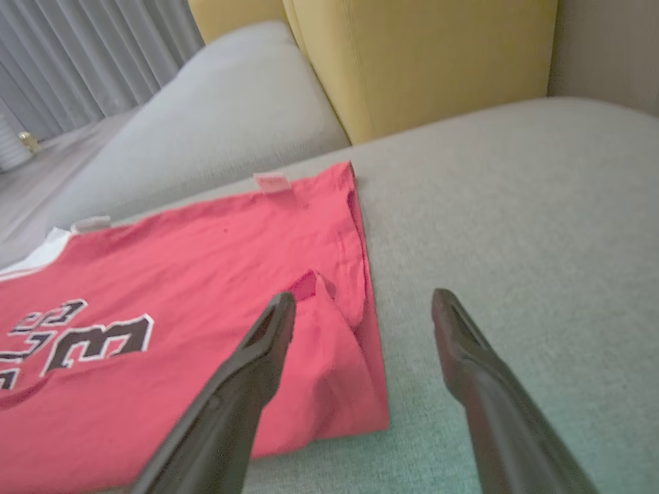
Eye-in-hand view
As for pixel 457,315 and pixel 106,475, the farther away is pixel 106,475.
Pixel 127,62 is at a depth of 331.3 cm.
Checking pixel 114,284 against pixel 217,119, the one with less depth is pixel 114,284.
